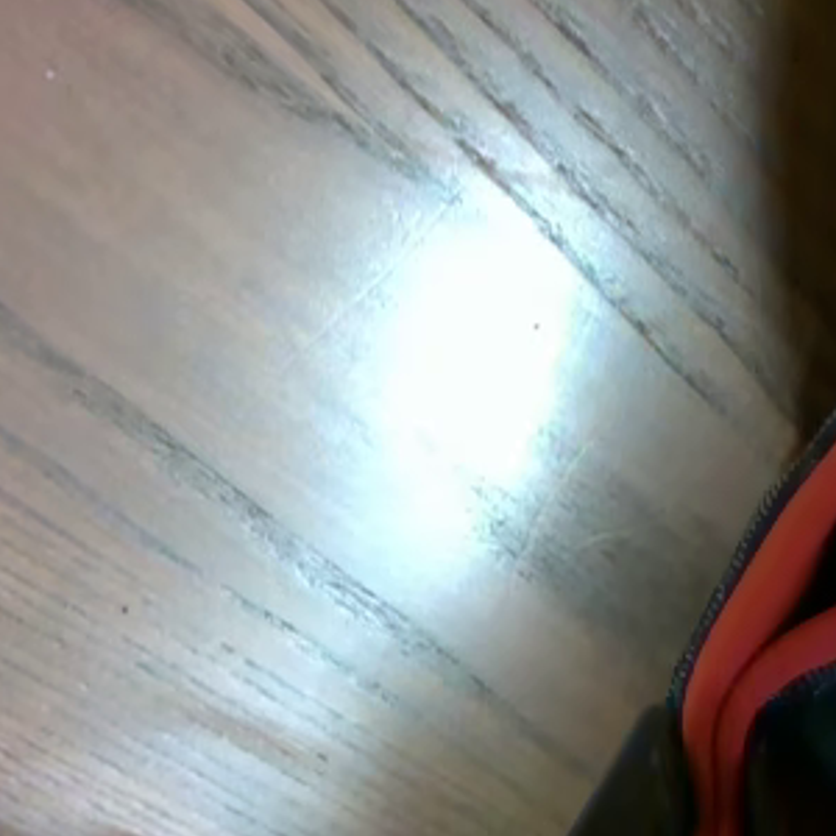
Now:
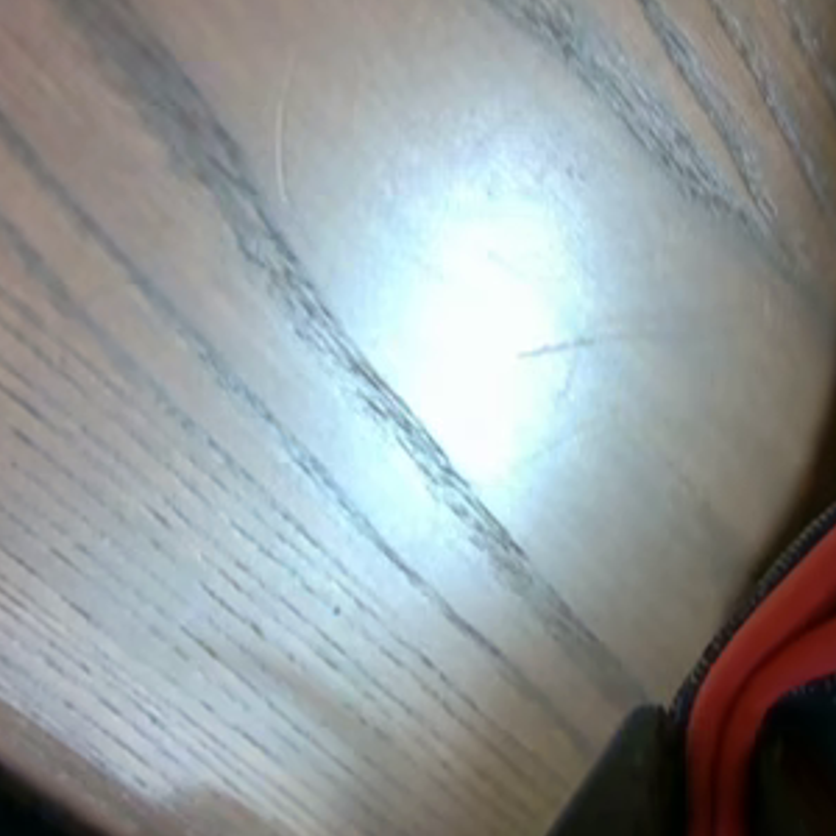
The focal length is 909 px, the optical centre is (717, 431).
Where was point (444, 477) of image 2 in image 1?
[174, 453]
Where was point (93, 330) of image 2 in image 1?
out of view
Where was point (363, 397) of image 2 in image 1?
[72, 384]
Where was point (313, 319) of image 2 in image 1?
out of view
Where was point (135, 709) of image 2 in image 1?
out of view
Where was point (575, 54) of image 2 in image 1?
out of view
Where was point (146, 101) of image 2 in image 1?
out of view
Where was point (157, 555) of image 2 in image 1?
out of view
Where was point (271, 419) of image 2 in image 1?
out of view
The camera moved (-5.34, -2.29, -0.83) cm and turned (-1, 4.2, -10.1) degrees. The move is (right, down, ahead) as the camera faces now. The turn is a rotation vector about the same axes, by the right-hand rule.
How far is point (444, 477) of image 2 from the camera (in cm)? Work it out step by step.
In image 1: (174, 453)
Lens distortion: small
With the camera's turn undone = (174, 453) rotated by (1, -4.2, 10.1) degrees = (85, 332)
Parallax in x = 85 - 444 = -359 px
Pixels from centre = 85 - 717 = -632 px
Depth = (focal length * move right - pixels from centre * move ahead) / parallax = (909 * (-5.34) - (-632) * (-0.83)) / (-359) = (-4854.06 - 524.56) / (-359) = -5378.62 / (-359) = 15.0 cm
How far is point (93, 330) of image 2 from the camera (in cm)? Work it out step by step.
In image 1: out of view, so can't triangulate
Estimated depth: about 13.9 cm
